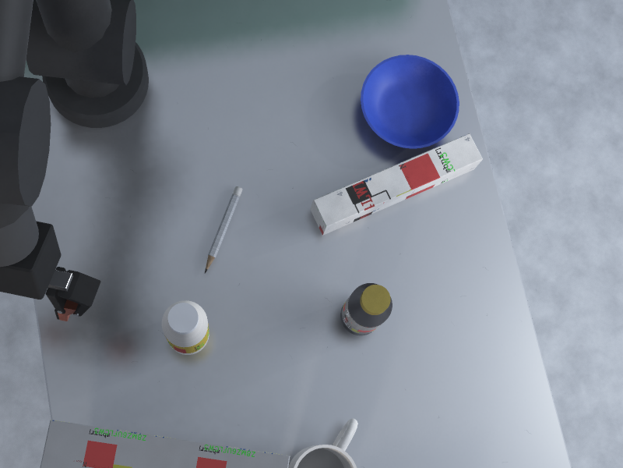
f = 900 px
What's the z-distance of the mug @ <328, 455> from the camera in inches? Number only.
39.2

What's the distance from my viewpoint to the box @ <395, 184> in inches? Number only.
40.9

Depth to the bottle @ <366, 309>, please. (in inches) Number only.
36.5

Depth reading at the spot at <456, 117> in inches? Number only.
42.4

Please report the distance between the lens and the bowl @ <410, 101>. (in inches) Number only.
43.5

